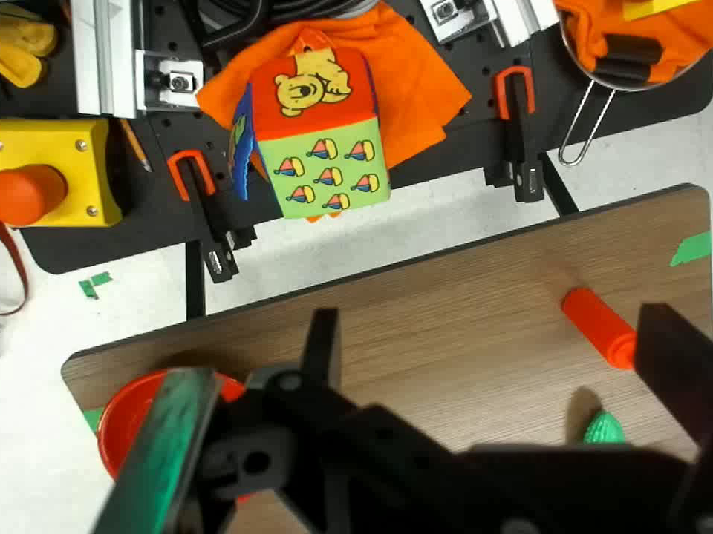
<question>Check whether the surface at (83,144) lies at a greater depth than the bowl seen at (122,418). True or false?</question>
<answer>false</answer>
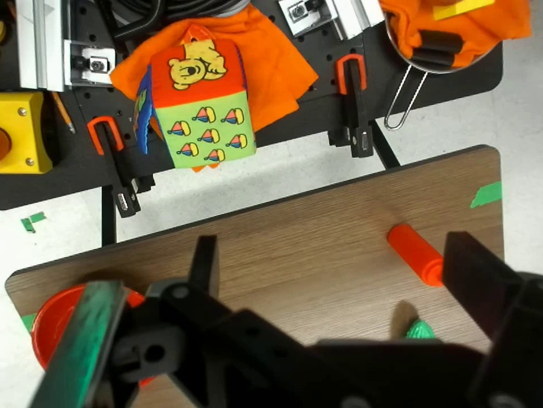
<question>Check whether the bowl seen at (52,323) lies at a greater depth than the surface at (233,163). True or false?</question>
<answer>false</answer>
